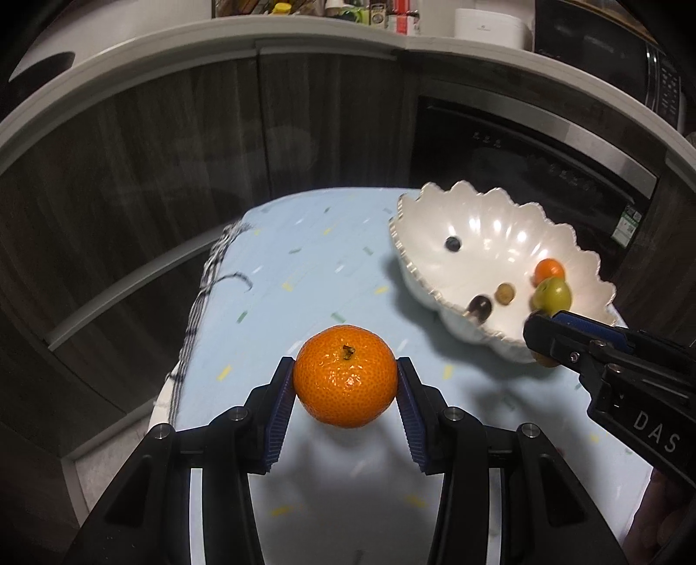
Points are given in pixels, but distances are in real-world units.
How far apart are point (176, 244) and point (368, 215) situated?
0.35 meters

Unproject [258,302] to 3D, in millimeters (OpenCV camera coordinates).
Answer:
(-89, 8, 265)

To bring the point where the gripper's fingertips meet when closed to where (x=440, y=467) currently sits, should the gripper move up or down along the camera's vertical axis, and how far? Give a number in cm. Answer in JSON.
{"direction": "down", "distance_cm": 1.7}

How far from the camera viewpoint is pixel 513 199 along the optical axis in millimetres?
496

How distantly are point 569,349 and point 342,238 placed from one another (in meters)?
0.30

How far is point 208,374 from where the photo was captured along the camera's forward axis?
203 millimetres

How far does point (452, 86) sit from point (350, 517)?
0.74 metres

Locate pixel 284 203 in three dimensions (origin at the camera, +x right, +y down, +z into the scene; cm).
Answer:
(-9.9, -15.3, 41.7)

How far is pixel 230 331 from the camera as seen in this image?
23.7cm

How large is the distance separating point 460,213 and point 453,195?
0.03m

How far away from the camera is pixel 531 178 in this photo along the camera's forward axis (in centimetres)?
42.9

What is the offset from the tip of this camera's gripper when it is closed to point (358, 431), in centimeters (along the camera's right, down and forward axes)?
(1.0, 6.7, 5.0)

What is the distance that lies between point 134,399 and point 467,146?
1036 millimetres

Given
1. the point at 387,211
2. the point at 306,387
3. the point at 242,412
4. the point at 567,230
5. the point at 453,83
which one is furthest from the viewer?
the point at 453,83

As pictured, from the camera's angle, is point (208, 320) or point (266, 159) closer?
point (208, 320)

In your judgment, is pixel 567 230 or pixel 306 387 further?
pixel 567 230

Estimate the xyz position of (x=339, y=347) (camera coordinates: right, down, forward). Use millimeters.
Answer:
(-2, 21, 105)

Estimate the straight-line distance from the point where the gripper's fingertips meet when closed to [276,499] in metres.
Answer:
0.12

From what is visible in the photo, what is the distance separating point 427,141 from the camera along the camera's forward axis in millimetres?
582

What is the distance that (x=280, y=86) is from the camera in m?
0.36

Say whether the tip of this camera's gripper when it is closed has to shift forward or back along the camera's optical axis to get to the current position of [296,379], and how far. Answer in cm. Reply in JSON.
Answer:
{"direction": "back", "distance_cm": 2.5}

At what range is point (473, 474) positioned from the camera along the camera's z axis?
0.05 m

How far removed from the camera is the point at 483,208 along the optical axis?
0.34 metres

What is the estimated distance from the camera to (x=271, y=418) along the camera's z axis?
0.08 metres

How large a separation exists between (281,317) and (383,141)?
573 millimetres

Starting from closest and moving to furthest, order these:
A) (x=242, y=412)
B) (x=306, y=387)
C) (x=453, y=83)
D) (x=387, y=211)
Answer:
(x=242, y=412) → (x=306, y=387) → (x=387, y=211) → (x=453, y=83)

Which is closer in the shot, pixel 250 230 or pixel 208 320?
pixel 208 320
